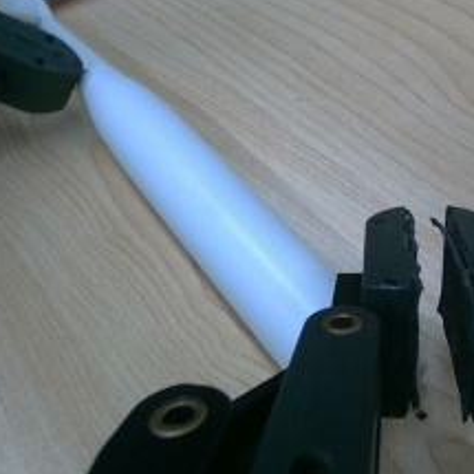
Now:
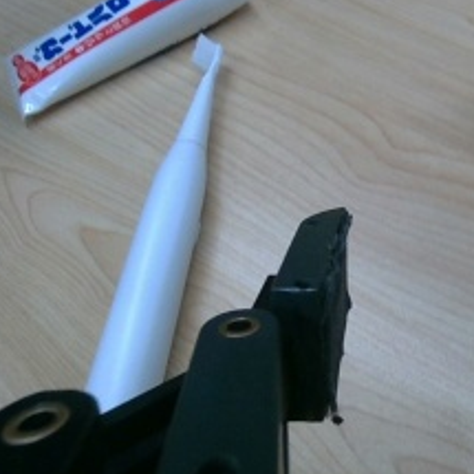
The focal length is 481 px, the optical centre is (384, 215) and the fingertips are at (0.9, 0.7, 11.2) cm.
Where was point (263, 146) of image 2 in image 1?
[338, 54]
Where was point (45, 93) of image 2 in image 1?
out of view
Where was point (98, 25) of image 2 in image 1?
out of view
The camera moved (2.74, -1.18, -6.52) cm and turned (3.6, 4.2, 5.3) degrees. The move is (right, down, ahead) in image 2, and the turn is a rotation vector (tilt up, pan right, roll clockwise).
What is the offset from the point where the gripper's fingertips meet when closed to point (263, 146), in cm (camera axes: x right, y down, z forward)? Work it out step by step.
In image 1: (338, 54)
Lens distortion: small
Corrected for the turn = (338, 54) rotated by (-3.6, -4.2, -5.3) degrees = (290, 92)
Disparity in y = 92 − 146 = -54 px
Pixels from centre = 92 − 215 = -123 px
Depth = (focal length × move down − pixels from centre × move ahead) / disparity = (481 × (-1.18) − (-123) × (-6.52)) / (-54) = (-567.58 − 801.96) / (-54) = -1369.54 / (-54) = 25.4 cm
Right of the camera = (x − centre x) × depth / focal length = (263 − 384) × 25.4 / 481 = -6.4 cm
Down from the camera = (y − centre y) × depth / focal length = (146 − 215) × 25.4 / 481 = -3.6 cm
Offset = (right, down, depth) − fingertips = (-6.4, -3.6, 25.4) − (0.9, 0.7, 11.2) = (-7.3, -4.3, 14.2) cm
Between the fingers? no
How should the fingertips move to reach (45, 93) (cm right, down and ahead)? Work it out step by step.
In image 1: out of view, so can't triangulate
Estimated depth ≈ 27.0 cm
Right of the camera ≈ -19.3 cm
Down from the camera ≈ -6.9 cm
Offset = (right, down, depth) − fingertips = (-19.3, -6.9, 27.0) − (0.9, 0.7, 11.2) = (-20.2, -7.6, 15.8) cm
Between the fingers? no
